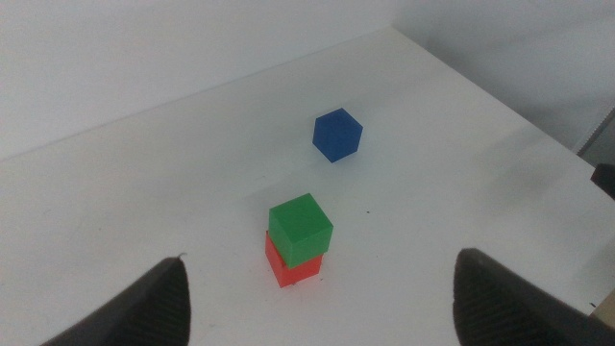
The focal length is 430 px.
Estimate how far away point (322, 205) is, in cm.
58.2
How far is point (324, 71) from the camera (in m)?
0.77
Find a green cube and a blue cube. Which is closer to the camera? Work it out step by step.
Green cube: pixel (300, 224), depth ~ 44.5 cm
Blue cube: pixel (338, 130), depth ~ 61.0 cm
Comparison: 44.5 < 61.0
Answer: green cube
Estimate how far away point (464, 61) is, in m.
1.00
